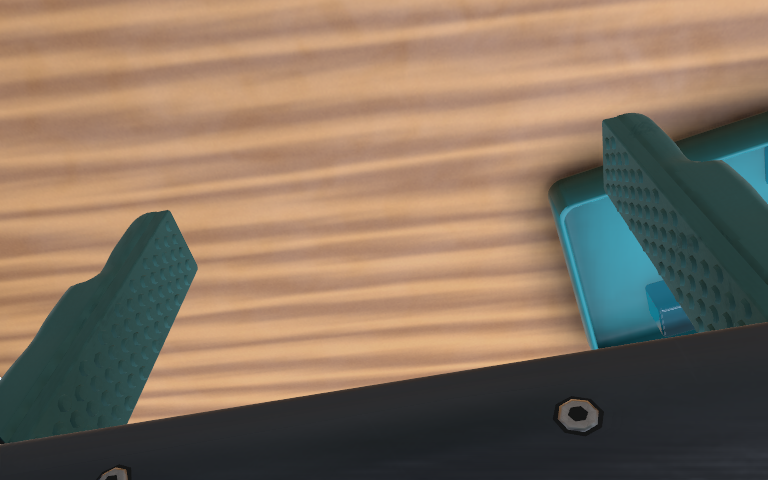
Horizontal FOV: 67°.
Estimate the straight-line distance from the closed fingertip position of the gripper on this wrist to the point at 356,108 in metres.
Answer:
0.20

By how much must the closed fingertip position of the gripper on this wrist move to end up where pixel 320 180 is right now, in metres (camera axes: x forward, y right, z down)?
(0.212, -0.040, -0.026)

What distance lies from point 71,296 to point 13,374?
0.02 m

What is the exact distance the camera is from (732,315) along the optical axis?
0.09 m

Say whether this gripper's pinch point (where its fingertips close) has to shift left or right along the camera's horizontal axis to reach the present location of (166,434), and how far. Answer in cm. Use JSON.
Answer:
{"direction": "left", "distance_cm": 2.5}

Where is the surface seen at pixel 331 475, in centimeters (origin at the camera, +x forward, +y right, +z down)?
(5.9, -0.5, 2.4)

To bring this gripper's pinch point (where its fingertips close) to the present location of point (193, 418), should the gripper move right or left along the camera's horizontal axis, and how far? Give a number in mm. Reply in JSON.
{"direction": "left", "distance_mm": 23}

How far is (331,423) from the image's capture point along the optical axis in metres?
0.06

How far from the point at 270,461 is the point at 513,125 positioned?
12.19 inches

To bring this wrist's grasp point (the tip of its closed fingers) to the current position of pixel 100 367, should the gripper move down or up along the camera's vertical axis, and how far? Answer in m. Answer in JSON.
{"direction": "down", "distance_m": 0.035}

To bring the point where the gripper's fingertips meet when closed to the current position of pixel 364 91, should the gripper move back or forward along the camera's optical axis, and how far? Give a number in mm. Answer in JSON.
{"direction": "forward", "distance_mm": 181}

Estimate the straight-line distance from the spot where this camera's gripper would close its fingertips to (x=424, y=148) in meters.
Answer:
0.21

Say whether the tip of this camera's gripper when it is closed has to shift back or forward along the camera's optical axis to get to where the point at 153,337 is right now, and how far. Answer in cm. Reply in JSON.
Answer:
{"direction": "back", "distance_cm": 1.8}

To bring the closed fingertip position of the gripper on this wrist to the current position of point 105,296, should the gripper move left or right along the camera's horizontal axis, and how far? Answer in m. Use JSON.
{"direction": "left", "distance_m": 0.059}

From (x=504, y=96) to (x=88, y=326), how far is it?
0.27 metres

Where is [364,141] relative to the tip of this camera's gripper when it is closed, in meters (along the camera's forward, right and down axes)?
(0.198, -0.012, -0.048)

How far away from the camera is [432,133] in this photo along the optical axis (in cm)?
34.7

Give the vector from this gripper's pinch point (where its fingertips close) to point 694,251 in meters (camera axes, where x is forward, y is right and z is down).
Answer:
(-0.054, 0.052, 0.013)

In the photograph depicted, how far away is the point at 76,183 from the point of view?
0.37 m

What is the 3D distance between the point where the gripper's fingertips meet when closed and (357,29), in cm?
19.2
